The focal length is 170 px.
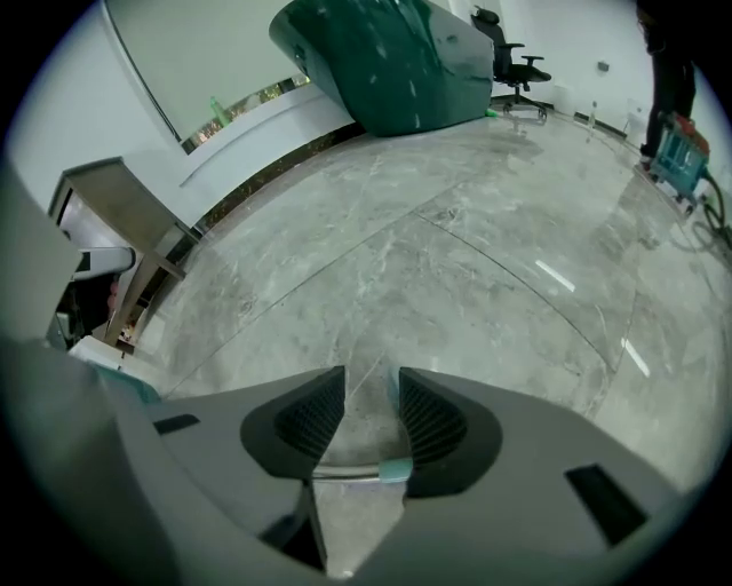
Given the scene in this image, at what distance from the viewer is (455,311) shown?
194 mm

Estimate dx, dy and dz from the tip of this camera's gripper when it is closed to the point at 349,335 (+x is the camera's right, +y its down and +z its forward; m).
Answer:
(-0.018, 0.009, 0.110)

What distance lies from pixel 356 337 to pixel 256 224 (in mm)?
583

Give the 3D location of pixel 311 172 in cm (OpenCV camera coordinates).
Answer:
(-26.7, -53.8, 69.9)

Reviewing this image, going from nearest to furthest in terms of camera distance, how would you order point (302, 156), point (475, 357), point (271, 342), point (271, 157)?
point (475, 357), point (271, 342), point (271, 157), point (302, 156)

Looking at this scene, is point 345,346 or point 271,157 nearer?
point 345,346

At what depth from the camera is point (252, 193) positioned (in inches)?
35.16

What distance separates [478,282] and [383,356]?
154 mm

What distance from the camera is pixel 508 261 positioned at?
0.206m

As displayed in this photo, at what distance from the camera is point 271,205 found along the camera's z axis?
60.5 cm

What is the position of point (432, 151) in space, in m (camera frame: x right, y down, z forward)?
(0.219, -0.465, 0.483)

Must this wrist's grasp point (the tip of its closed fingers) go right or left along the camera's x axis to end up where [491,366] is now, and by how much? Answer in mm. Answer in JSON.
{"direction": "right", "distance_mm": 135}

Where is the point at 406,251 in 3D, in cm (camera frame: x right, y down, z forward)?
(6.0, -5.8, 26.7)

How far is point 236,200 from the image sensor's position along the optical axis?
861mm

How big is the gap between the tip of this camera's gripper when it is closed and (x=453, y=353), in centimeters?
11.9

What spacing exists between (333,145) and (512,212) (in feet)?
3.871

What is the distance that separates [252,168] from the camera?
0.801 m

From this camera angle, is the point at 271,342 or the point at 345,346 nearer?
the point at 345,346

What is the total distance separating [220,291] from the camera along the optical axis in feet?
1.245

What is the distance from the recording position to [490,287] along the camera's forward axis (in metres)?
0.196

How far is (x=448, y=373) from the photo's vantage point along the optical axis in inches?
6.28

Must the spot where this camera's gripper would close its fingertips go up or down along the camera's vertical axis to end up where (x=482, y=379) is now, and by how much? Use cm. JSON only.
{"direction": "down", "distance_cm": 4.1}

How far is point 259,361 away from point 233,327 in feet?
0.384

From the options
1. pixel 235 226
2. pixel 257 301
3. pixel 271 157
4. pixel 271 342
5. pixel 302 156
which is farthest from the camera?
pixel 302 156

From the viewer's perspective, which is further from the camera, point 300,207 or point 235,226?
point 235,226

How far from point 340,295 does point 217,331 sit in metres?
0.298

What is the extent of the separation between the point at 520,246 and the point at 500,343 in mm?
162
